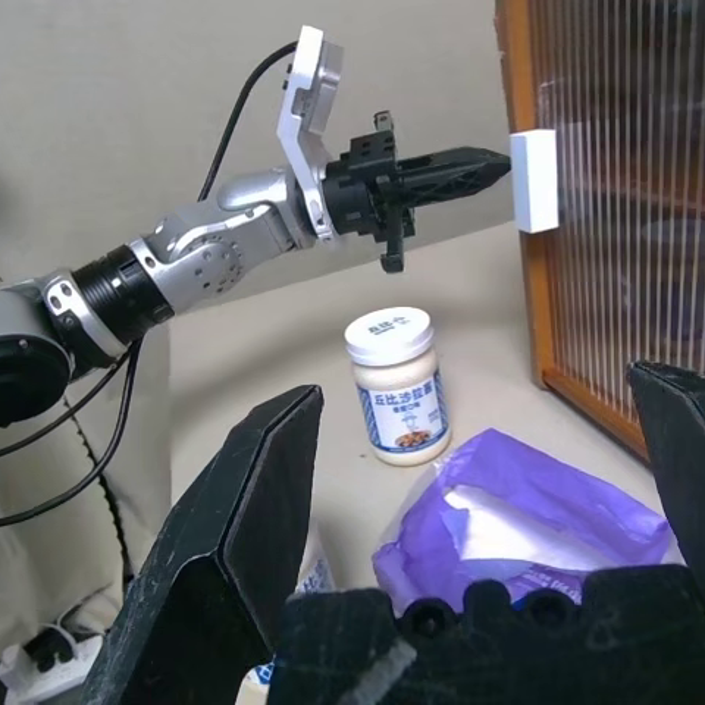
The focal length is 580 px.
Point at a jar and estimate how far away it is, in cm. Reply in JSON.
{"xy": [388, 341], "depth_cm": 35.0}
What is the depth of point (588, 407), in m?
0.376
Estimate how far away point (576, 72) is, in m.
0.306
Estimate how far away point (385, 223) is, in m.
0.378
